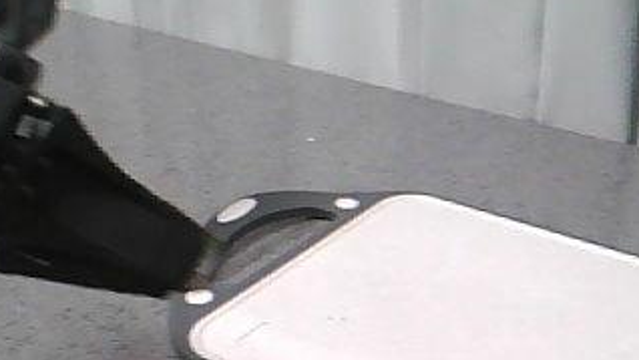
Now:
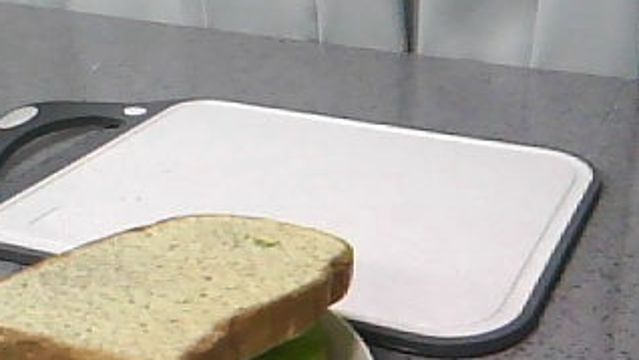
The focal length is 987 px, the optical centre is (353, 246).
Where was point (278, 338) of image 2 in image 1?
out of view
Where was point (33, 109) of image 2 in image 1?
[251, 201]
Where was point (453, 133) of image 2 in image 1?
out of view
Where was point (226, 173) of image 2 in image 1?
[431, 295]
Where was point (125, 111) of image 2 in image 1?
[337, 203]
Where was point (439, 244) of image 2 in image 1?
out of view
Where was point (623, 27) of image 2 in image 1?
out of view
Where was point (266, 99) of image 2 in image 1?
[477, 195]
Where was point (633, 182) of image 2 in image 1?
out of view
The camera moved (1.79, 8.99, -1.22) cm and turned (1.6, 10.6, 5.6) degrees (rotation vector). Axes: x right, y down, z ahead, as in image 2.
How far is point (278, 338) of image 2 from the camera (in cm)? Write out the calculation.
Match in image 1: out of view, so can't triangulate
Depth by eye ≈ 34.8 cm
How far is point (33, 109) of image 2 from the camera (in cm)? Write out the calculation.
Match in image 1: (251, 201)
Lens distortion: small
Without the rotation = (251, 201) rotated by (-1.6, -10.6, -5.6) degrees = (58, 247)
Shift in y = 247 − 109 = 138 px
Pixels from centre = 247 − 246 = 1 px
Depth = (focal length × move down − pixels from centre × move ahead) ÷ shift = (987 × 8.99 − 1 × (-1.22)) ÷ 138 = (8873.13 − (-1.22)) ÷ 138 = 8874.35 ÷ 138 = 64.3 cm
